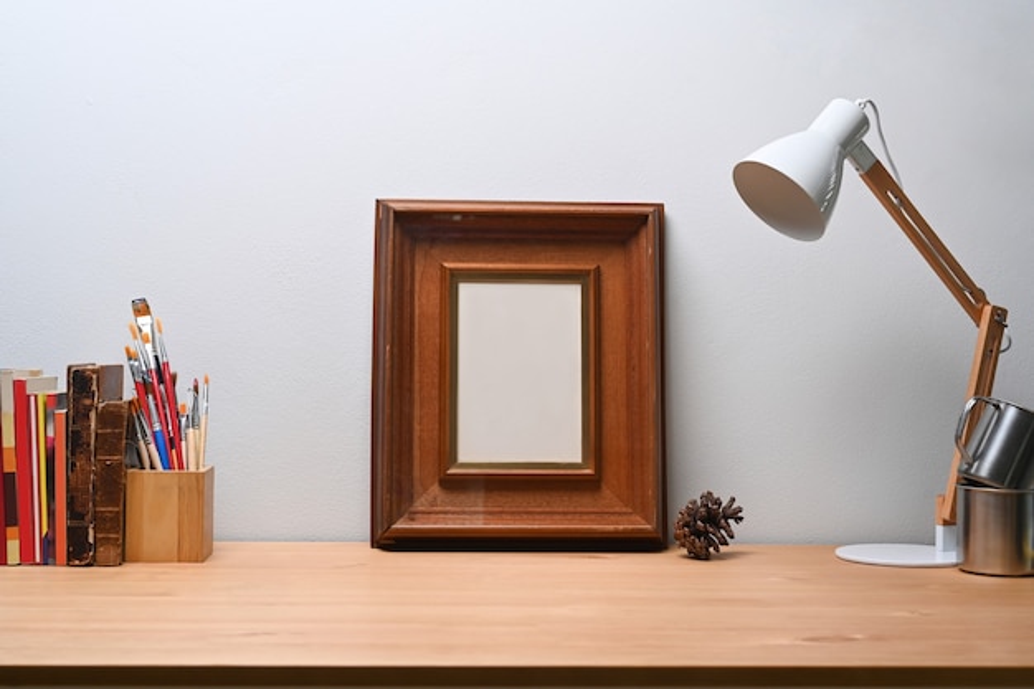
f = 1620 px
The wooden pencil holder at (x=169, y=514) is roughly 0.10 m across.
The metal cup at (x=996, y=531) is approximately 0.08 m in width.
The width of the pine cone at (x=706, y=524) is 0.06 m.
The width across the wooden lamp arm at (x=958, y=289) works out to 0.03 m.
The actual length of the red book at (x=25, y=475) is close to 0.19 m.
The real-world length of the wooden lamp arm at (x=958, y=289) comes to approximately 0.40 m.
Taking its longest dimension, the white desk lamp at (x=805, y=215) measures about 0.48 m.
